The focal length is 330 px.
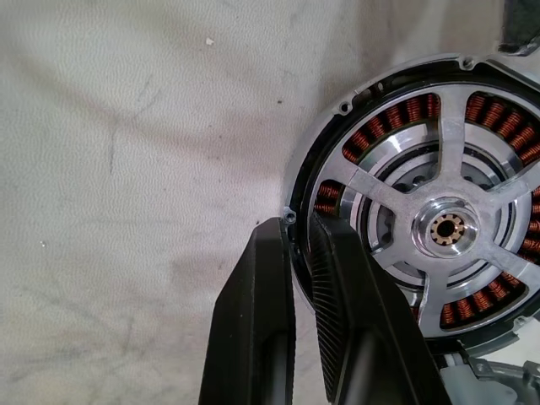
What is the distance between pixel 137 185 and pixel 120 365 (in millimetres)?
81

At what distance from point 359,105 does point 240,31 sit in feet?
0.169

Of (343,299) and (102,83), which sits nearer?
(343,299)

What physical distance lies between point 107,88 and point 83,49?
0.014 metres

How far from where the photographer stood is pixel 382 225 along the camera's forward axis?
11.5 cm

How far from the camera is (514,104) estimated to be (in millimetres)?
104

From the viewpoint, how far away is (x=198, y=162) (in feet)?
0.424

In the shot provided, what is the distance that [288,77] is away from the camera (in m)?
0.127

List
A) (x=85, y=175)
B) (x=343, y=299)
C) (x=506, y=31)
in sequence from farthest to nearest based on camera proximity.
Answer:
1. (x=85, y=175)
2. (x=506, y=31)
3. (x=343, y=299)

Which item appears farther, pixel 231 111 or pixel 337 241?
pixel 231 111

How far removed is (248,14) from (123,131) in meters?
0.062

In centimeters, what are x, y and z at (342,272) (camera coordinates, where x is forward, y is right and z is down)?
(6.9, 1.6, 1.5)

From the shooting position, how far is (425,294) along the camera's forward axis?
0.116 m

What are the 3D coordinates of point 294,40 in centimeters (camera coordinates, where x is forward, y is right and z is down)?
(12.4, 1.1, -6.1)

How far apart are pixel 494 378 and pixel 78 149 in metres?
0.160

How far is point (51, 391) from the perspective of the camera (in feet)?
0.457

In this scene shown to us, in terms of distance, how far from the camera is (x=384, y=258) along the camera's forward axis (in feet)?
0.378

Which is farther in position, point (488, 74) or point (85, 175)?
point (85, 175)

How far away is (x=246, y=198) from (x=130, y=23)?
0.075 meters

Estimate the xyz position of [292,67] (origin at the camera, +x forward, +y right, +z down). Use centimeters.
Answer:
(12.6, 1.0, -5.2)

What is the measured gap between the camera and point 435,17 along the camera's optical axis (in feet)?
0.435

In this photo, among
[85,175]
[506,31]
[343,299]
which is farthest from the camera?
[85,175]

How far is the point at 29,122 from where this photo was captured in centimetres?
11.5
